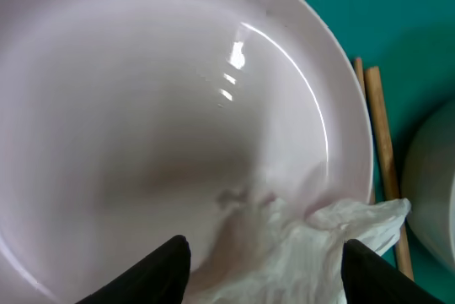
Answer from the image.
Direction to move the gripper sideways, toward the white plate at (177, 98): left.
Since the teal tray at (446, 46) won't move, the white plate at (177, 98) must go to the right in the image to meet it.
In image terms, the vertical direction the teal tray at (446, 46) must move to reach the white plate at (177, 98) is down.
